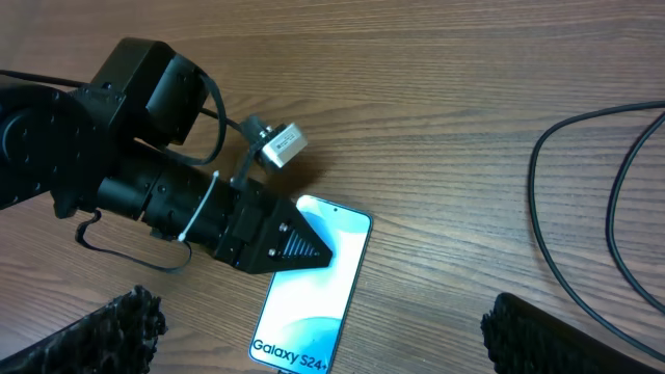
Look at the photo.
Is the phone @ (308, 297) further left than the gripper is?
yes
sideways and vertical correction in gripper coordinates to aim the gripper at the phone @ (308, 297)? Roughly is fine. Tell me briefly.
The gripper should go 0.02 m left and 0.16 m down.
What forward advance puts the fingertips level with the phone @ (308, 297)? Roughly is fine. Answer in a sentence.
The phone @ (308, 297) lies ahead of the gripper tips, along the gripper axis, by 0.18 m.
